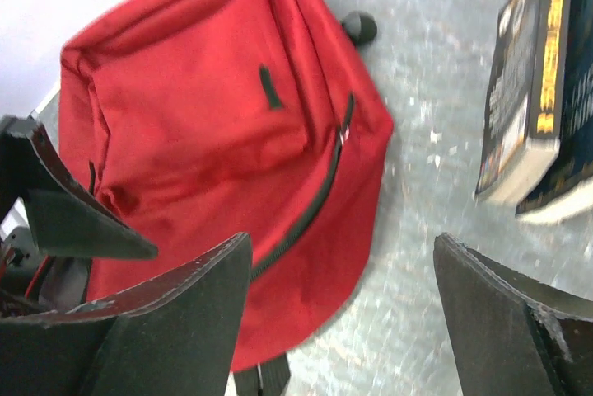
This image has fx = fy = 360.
Prompt: Does reaching the red bag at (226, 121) mean moving the hand left or right?
Response: left

Prompt: Is the black strap at (262, 379) leftwards compared to the claw?
Response: Yes.

Prompt: How far away is the black zipper from the hand's fingertips, in cm?
Response: 11.7

